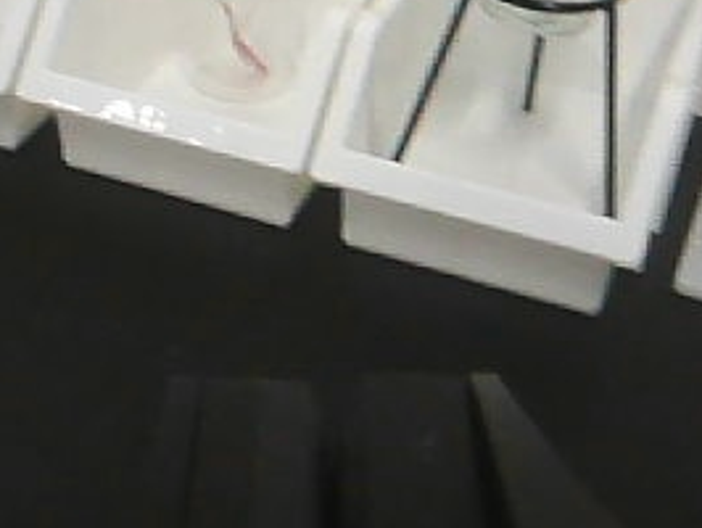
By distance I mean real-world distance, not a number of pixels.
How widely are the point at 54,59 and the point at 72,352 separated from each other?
0.151 m

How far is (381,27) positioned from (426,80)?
0.176 ft

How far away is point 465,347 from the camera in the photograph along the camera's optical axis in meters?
0.595

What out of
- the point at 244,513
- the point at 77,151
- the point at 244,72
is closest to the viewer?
the point at 244,513

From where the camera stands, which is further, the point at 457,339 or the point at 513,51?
the point at 513,51

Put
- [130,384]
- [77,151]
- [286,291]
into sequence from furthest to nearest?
[77,151] > [286,291] > [130,384]

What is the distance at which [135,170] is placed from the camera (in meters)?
0.661

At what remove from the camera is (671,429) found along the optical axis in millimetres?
566

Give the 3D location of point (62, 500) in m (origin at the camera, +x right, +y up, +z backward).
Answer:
(-0.111, -0.090, -0.513)

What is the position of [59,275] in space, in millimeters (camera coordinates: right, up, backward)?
(-136, -5, -614)

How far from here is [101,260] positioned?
624 mm

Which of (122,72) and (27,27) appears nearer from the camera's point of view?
(27,27)

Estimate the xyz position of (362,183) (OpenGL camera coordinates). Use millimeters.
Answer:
(6, 37, -592)

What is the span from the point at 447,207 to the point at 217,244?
0.401 ft

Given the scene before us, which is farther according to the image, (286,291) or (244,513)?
(286,291)

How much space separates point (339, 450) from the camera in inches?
4.09

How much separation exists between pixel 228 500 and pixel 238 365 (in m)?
0.480

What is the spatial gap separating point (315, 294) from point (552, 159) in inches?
6.94

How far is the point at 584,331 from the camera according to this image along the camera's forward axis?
23.94 inches

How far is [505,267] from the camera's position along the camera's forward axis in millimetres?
614

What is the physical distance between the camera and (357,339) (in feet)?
1.950

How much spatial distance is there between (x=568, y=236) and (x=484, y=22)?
166 mm

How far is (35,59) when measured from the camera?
0.628 m
